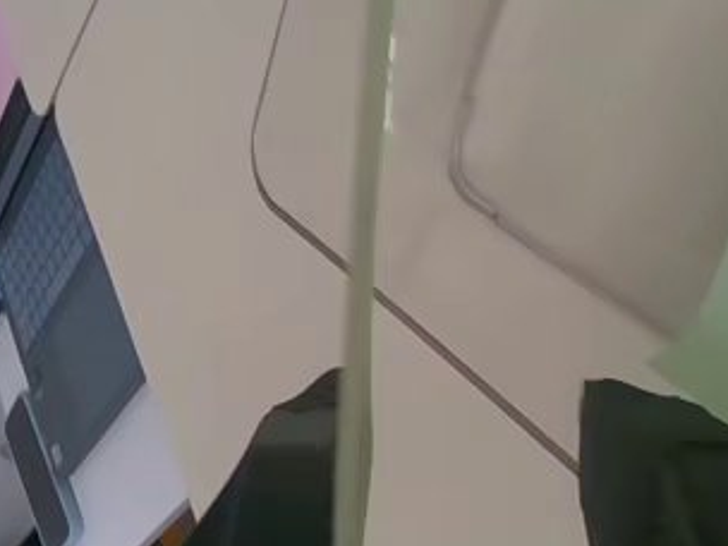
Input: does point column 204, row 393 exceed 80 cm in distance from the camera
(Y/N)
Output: N.
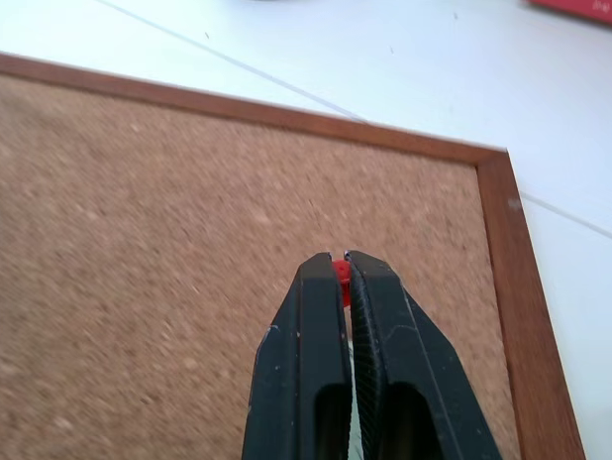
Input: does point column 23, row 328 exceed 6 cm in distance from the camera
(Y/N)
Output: Y.
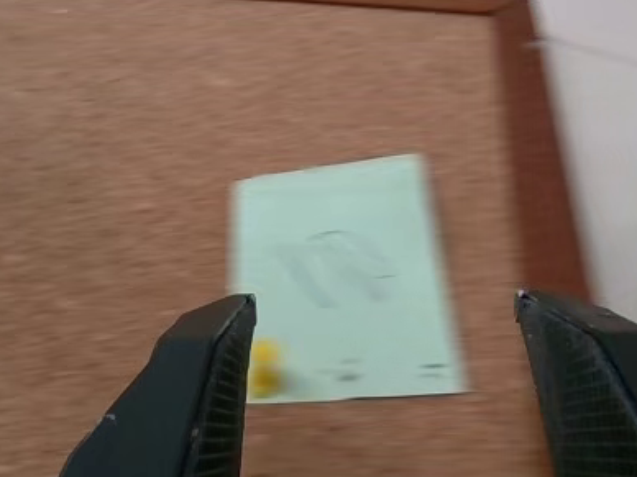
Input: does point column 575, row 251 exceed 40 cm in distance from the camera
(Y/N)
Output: N.
